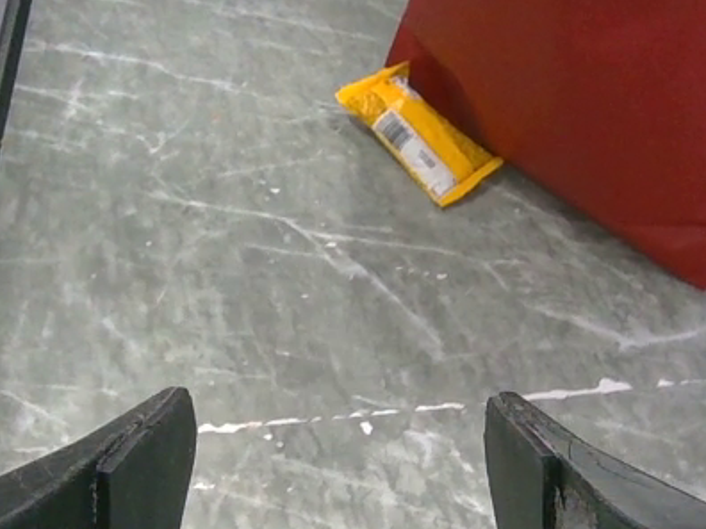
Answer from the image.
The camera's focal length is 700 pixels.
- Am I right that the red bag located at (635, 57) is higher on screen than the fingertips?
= yes
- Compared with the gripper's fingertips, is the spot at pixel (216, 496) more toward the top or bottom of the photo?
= bottom
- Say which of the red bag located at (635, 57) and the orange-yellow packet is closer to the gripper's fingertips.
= red bag
